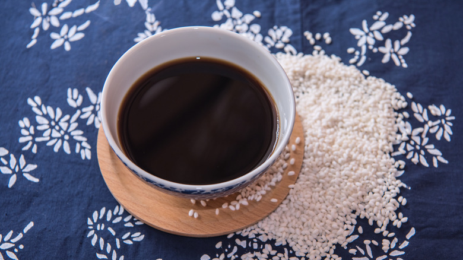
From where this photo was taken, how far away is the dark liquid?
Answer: Depth: 37.0 cm.
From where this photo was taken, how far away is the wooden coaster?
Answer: Depth: 36.8 cm.
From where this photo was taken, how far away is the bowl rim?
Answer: Depth: 32.0 cm.
